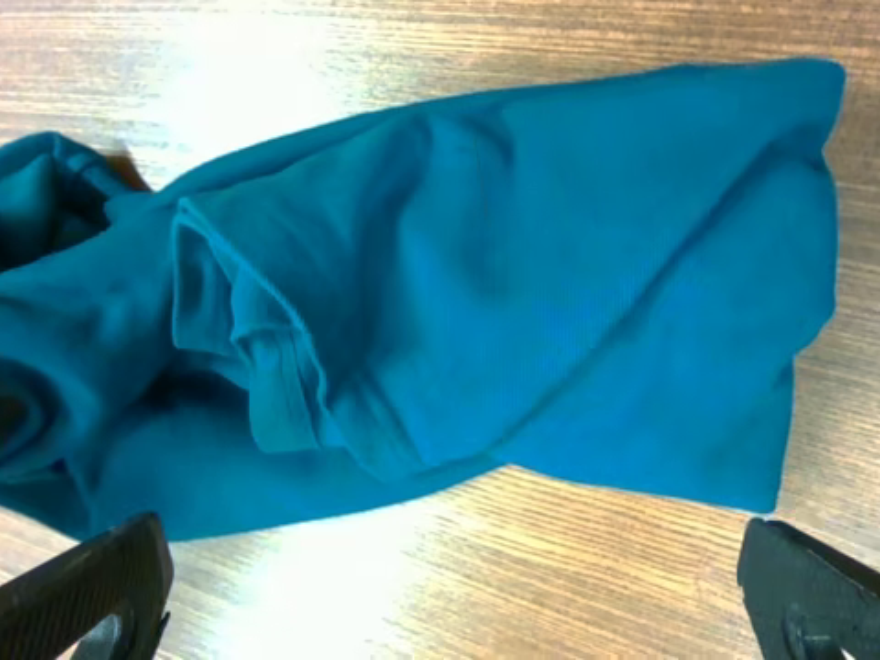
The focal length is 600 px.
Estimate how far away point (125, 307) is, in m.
0.256
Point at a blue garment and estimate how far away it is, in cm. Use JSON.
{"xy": [462, 285], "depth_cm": 20.5}
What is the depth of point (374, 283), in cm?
21.1
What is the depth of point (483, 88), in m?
0.241
